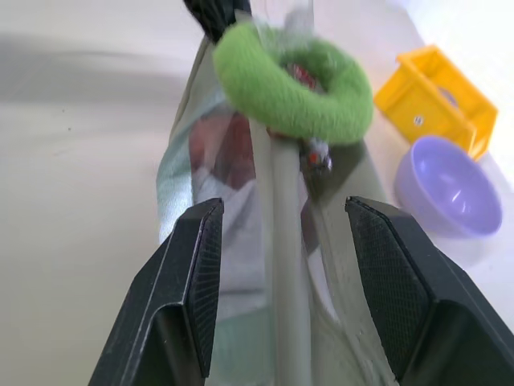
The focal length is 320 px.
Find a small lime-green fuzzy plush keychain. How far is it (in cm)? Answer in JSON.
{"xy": [258, 86], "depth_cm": 10.4}
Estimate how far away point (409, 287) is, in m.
0.063
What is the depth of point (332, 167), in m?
0.133
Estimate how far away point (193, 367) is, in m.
0.066
